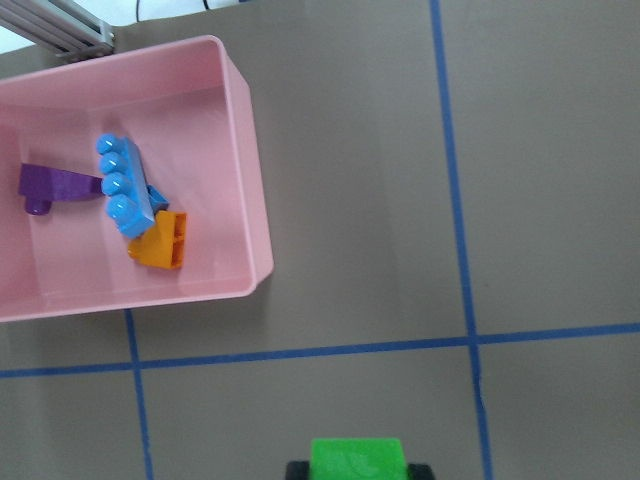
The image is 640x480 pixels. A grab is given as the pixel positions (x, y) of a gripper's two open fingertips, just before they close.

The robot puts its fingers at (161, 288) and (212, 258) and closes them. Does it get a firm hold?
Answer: No

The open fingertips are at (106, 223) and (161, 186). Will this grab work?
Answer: Yes

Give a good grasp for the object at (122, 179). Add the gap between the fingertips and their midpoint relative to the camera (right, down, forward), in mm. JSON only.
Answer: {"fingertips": [[104, 213], [161, 189]], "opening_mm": 70, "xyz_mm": [-201, -39, 493]}

